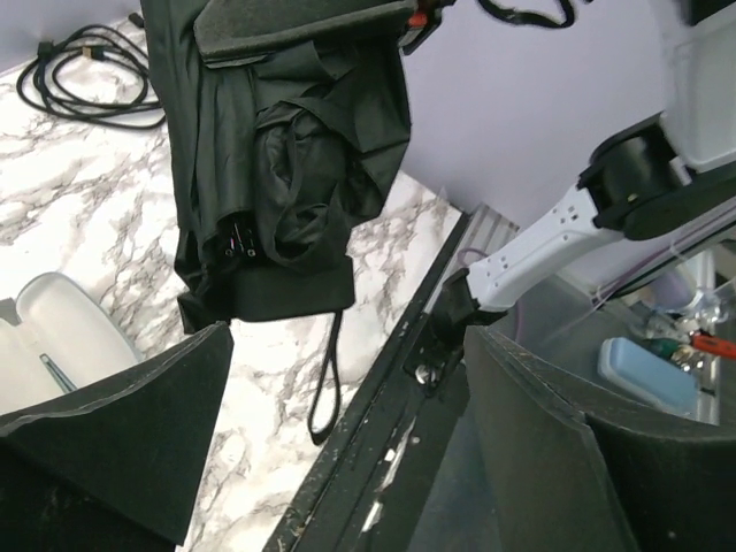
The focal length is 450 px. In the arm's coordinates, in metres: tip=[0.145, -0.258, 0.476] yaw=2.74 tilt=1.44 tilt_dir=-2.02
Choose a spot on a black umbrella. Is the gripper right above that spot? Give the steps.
Black umbrella: at (282, 92)
Where the gripper would land: (232, 496)
Gap right in the picture ~ -0.036 m (measured in the arm's xy plane; from this camera angle, the point appears right of the landing spot)
Gap up in the picture ~ 0.090 m
Picture right, in the arm's axes = (cos(yaw), sin(yaw)) = (cos(2.74), sin(2.74)) = (-0.920, 0.391)
Picture up, in the arm's axes = (-sin(yaw), cos(yaw)) = (-0.391, -0.920)
Move = gap right * picture right + gap up * picture up = -0.036 * (-0.920, 0.391) + 0.090 * (-0.391, -0.920) = (-0.002, -0.097) m
Target = tip + move = (0.145, -0.258) + (-0.002, -0.097) = (0.143, -0.355) m
Length of the move = sqrt((-0.002)**2 + (-0.097)**2) = 0.097 m
Lined up (within 0.02 m)? 0.097 >= 0.02, so no
